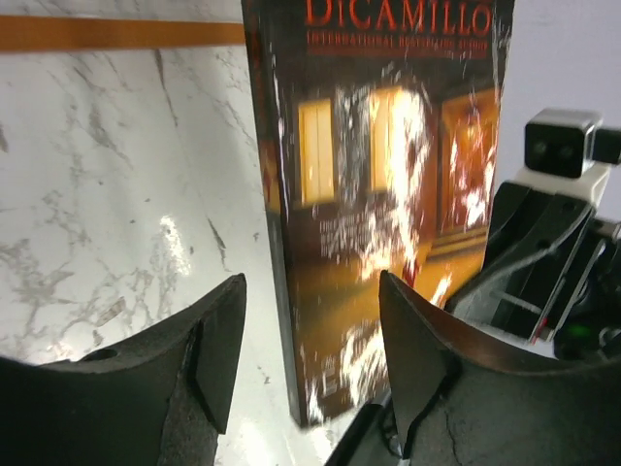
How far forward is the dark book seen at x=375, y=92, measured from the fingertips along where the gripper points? Roughly 55 mm ahead of the tips.
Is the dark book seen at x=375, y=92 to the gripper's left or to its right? For the dark book seen at x=375, y=92, it's right.
